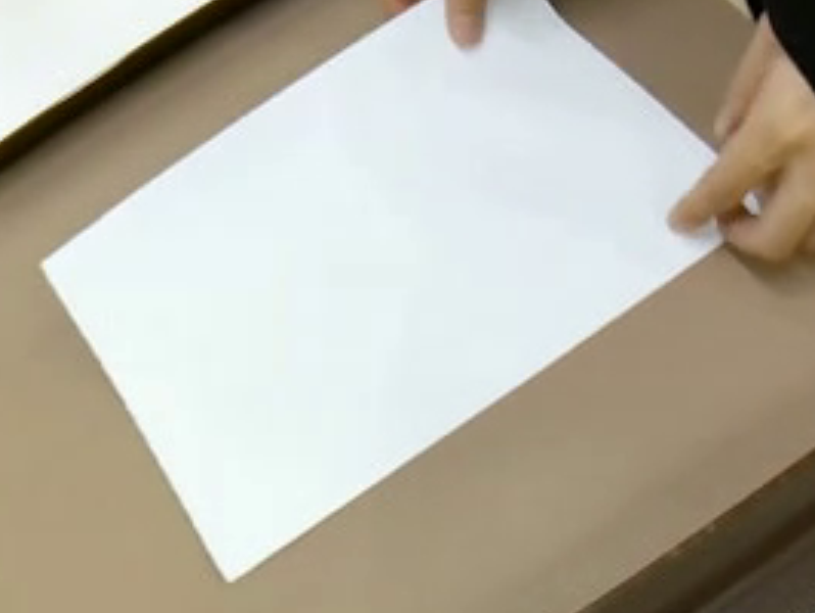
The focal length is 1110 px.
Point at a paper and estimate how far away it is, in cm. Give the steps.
Pixel: (421, 222)
Endpoints: (135, 420), (630, 80)
Apparent span = √((630 − 135)² + (420 − 80)²) = 601 px
Real span ≈ 30.2 cm
Distance from the camera = focal length × real span / apparent span = 1110 × 30.2 / 601 = 55.8 cm
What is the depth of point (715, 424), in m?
0.442
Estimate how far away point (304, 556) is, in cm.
47.5
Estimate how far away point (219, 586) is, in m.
0.483
